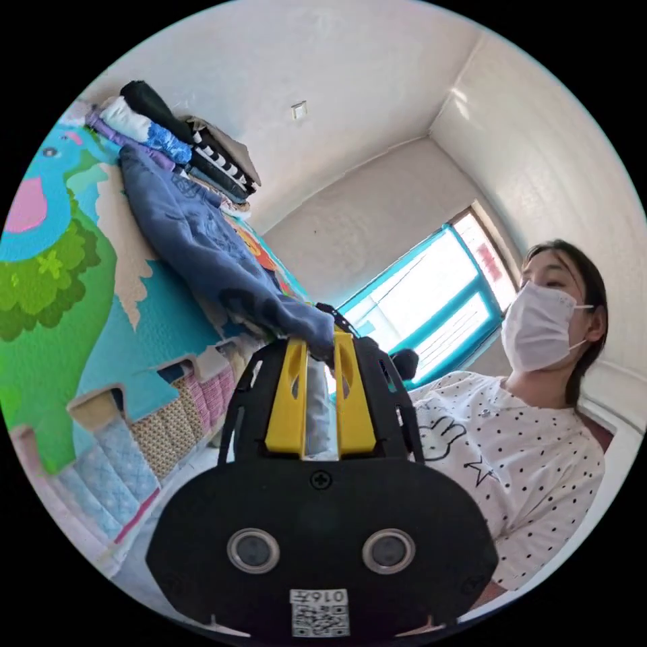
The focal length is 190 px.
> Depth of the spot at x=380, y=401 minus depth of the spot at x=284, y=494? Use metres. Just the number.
0.04
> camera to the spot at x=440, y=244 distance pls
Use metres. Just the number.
2.03
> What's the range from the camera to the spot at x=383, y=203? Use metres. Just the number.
1.85
